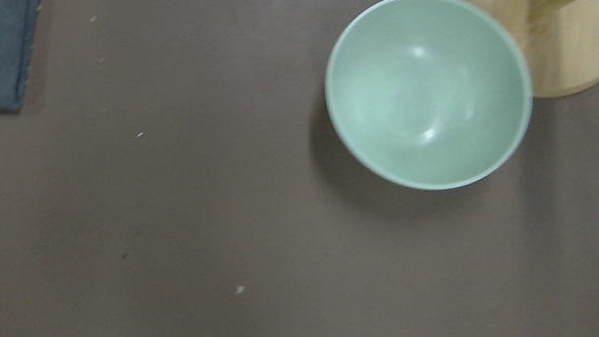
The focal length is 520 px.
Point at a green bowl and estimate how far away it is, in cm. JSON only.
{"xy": [430, 83], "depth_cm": 39.3}
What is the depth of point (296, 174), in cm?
39.8
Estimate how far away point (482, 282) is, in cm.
38.4
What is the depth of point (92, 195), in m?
0.399
